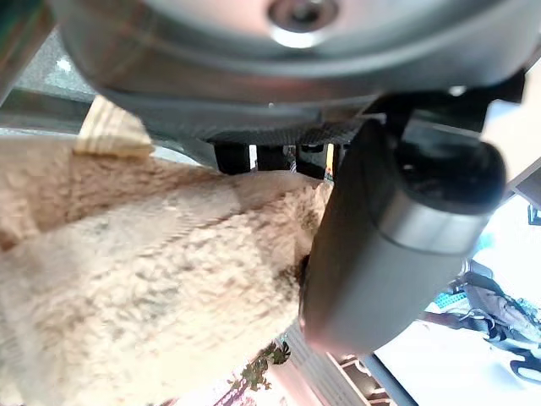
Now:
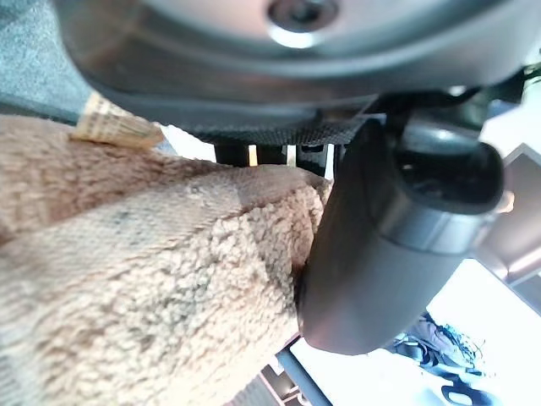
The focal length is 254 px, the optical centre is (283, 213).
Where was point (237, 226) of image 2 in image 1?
moved
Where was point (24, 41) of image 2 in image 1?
hidden
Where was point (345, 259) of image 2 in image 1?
on the gripper
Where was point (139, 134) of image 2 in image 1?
moved
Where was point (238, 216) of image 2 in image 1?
moved
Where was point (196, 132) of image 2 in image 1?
on the gripper
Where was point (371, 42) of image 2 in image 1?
on the gripper
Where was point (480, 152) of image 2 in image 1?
on the gripper
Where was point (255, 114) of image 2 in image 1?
on the gripper
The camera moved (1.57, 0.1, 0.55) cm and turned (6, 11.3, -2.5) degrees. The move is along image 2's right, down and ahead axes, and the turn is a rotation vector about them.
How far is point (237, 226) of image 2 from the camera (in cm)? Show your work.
Match in image 1: it moved, so can't triangulate
Estimated depth ≈ 7.3 cm
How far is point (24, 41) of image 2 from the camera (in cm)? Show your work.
Match in image 1: hidden, so can't triangulate
Estimated depth ≈ 45.7 cm
